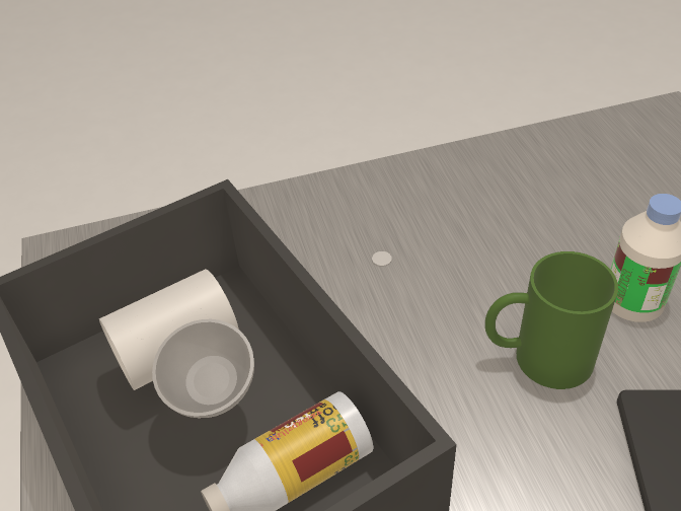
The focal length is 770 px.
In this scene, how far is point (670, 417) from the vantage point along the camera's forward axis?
70.7 cm

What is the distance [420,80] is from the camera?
2.533 metres

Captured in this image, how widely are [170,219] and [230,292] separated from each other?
116 millimetres

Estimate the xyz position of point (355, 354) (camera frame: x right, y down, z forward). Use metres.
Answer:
(0.012, 0.084, 0.658)

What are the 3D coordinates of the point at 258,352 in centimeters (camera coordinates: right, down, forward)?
(-8.4, 10.0, 79.3)

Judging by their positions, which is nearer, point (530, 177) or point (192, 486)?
point (192, 486)

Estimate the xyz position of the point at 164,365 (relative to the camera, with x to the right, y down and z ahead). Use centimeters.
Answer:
(-15.8, 9.9, 69.1)

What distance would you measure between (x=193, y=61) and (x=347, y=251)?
198.7cm

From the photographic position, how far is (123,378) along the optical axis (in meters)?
0.778

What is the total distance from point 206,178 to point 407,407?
67.88 inches

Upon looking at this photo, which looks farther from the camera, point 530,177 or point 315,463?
point 530,177

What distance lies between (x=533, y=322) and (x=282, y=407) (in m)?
0.251

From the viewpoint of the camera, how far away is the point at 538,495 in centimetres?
67.3

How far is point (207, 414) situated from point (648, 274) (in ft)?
1.441

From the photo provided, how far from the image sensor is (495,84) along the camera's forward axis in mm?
2495

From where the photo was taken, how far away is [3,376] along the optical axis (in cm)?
177.0

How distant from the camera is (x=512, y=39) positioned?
105.66 inches

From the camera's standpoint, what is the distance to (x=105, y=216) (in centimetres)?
214.0

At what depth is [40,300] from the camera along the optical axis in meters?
0.753

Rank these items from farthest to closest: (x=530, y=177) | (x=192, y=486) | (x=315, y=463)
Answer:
(x=530, y=177) > (x=192, y=486) > (x=315, y=463)

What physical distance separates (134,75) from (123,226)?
2.029m

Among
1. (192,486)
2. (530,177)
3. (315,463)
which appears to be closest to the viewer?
(315,463)
